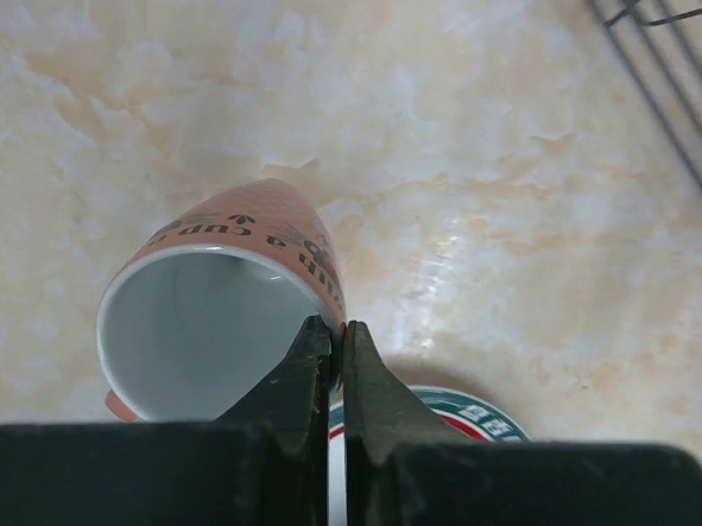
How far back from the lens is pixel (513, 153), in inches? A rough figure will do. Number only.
12
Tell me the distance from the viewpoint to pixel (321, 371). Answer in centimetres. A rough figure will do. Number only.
10
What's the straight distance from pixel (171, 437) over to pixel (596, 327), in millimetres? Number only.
339
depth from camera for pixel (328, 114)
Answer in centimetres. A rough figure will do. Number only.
27
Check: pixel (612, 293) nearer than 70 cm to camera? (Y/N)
Y
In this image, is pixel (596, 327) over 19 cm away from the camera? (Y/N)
Y
